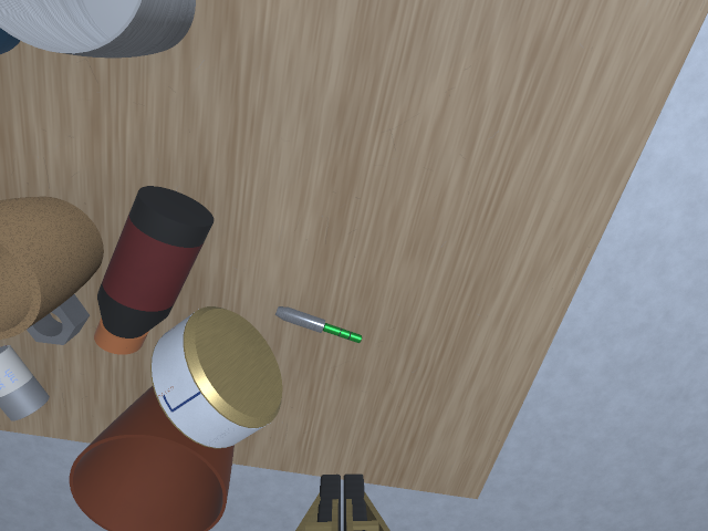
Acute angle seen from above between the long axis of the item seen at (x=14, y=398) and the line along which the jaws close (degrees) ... 72°
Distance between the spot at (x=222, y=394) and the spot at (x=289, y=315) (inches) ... 2.9 inches
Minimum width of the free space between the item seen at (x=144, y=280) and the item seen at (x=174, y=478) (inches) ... 1.2 inches
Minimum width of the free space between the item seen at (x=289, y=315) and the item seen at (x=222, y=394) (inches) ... 0.8 inches
